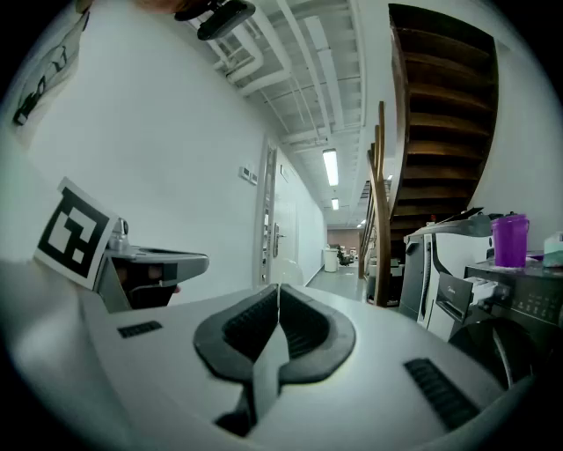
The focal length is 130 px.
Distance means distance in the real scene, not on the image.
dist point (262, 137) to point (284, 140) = 0.5 m
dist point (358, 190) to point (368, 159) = 1.5 m
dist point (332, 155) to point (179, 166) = 1.9 m
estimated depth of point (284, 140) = 1.7 m
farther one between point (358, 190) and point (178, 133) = Point (358, 190)
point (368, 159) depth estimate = 1.7 m
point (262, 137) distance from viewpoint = 1.3 m
